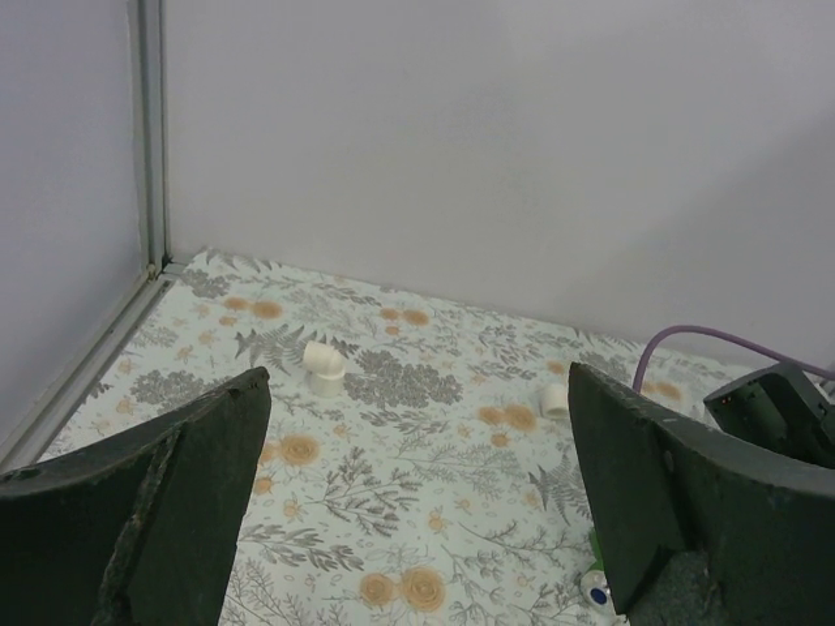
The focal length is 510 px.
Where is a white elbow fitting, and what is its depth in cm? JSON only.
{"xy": [322, 359], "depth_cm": 56.7}
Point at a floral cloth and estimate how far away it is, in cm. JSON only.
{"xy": [419, 498], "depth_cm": 51.2}
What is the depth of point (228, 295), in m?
0.696
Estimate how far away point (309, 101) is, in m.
0.655
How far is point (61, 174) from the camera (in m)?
0.505
